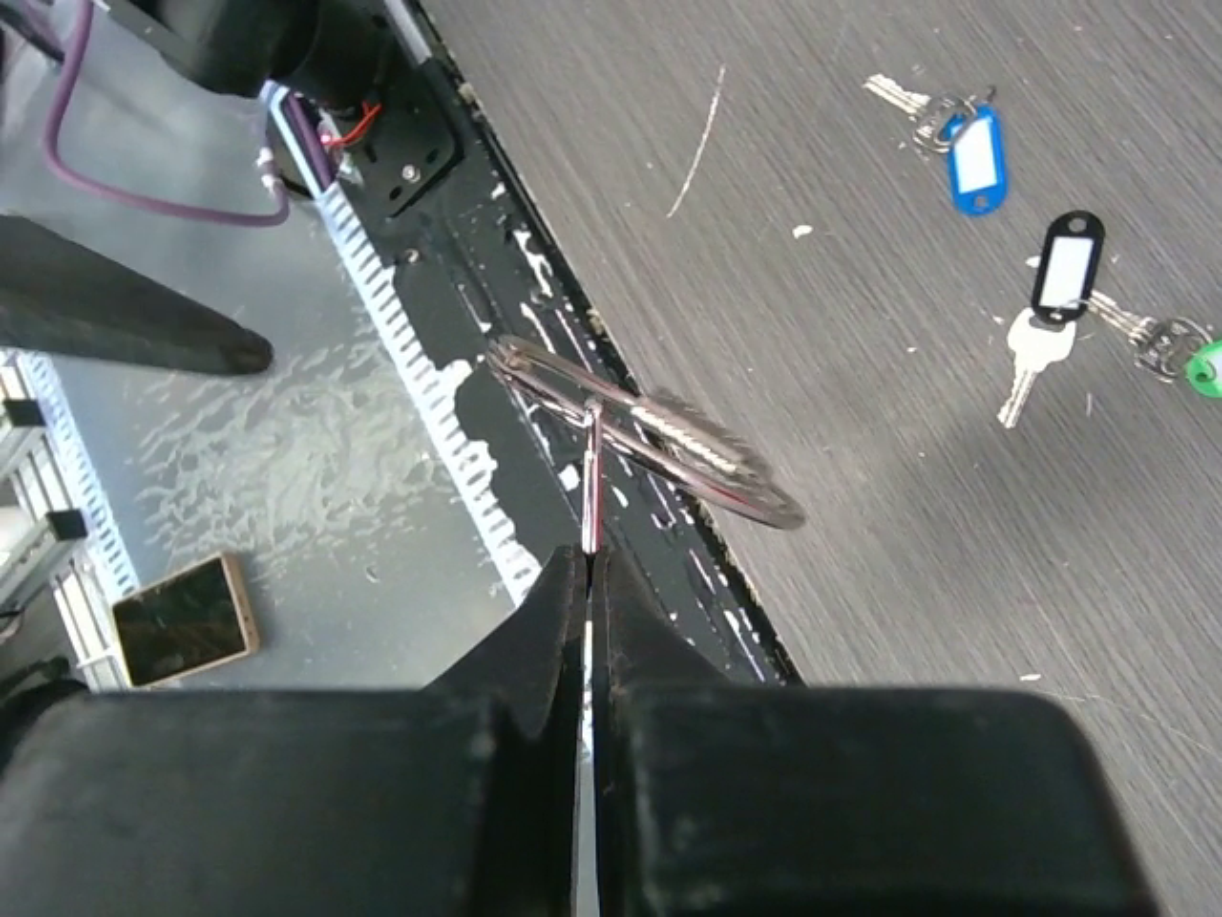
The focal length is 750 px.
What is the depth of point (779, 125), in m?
0.37
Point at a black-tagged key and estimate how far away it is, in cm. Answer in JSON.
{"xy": [1072, 253], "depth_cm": 31.7}
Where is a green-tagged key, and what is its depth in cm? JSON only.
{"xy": [1203, 371], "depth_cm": 30.0}
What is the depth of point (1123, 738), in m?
0.32
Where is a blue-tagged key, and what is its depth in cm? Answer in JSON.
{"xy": [978, 151], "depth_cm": 33.0}
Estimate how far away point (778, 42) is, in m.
0.37
